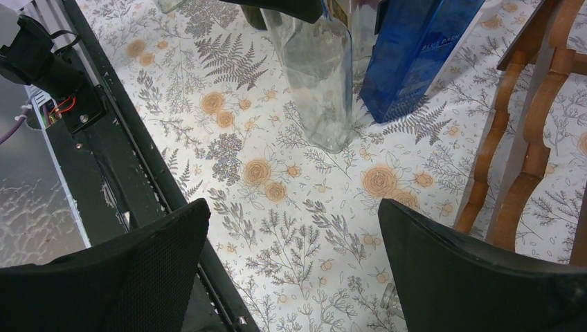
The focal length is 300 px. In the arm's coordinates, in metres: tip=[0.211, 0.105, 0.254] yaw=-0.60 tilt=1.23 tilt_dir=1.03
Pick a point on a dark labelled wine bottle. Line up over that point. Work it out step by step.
Dark labelled wine bottle: at (251, 17)
Spot straight below the gripper: (331, 249)
Error right in the picture ≈ -0.114 m
Error up in the picture ≈ 0.376 m
Picture right, in the arm's axes = (cos(yaw), sin(yaw)) = (cos(-0.60), sin(-0.60)) = (0.825, -0.565)
Picture up, in the arm's axes = (-sin(yaw), cos(yaw)) = (0.565, 0.825)
Move = error right * picture right + error up * picture up = -0.114 * (0.825, -0.565) + 0.376 * (0.565, 0.825) = (0.118, 0.375) m
New position = tip + move = (0.211, 0.105) + (0.118, 0.375) = (0.329, 0.480) m
Length of the move = sqrt(0.118^2 + 0.375^2) = 0.393 m
Already lined up (within 0.02 m)? 0.393 >= 0.02, so no
